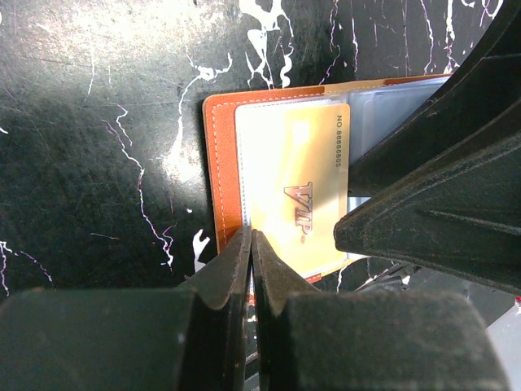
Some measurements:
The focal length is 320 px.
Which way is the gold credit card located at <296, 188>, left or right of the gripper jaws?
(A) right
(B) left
A
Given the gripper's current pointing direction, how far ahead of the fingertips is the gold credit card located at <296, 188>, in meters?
0.019 metres
